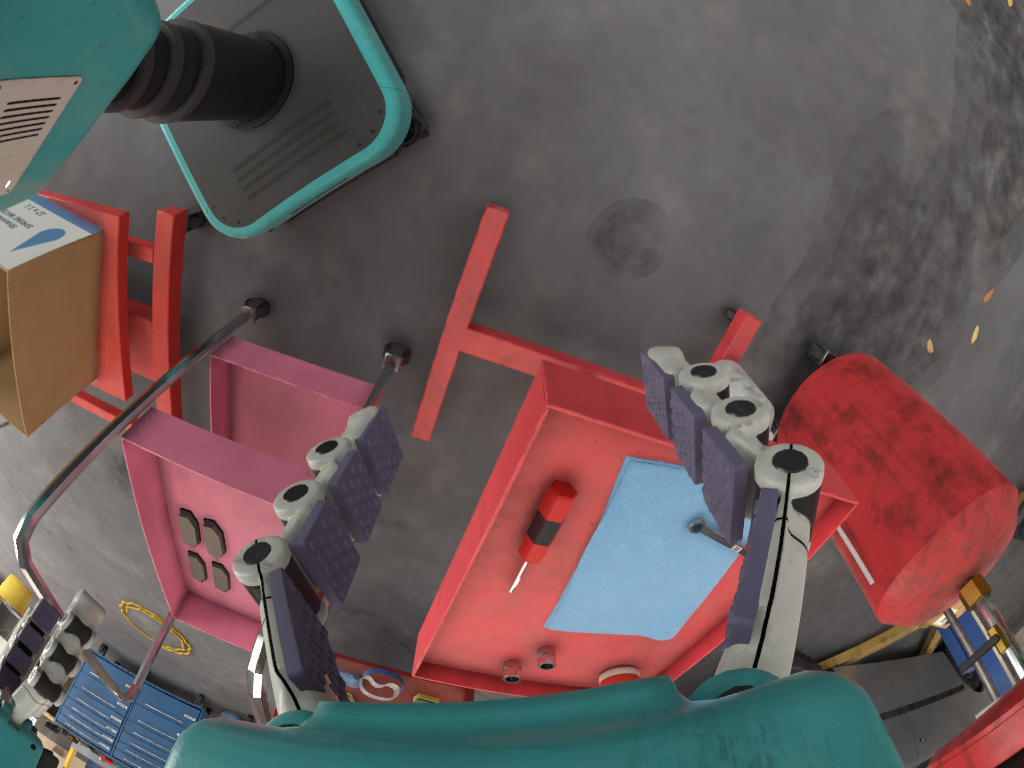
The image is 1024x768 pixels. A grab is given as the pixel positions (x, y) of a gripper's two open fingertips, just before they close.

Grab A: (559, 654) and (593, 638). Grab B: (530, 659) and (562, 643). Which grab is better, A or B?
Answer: B

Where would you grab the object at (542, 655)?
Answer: [[529, 652], [563, 651]]

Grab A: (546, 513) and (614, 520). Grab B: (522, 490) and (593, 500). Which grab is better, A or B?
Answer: B

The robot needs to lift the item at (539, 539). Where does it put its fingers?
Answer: [[521, 514], [564, 523]]

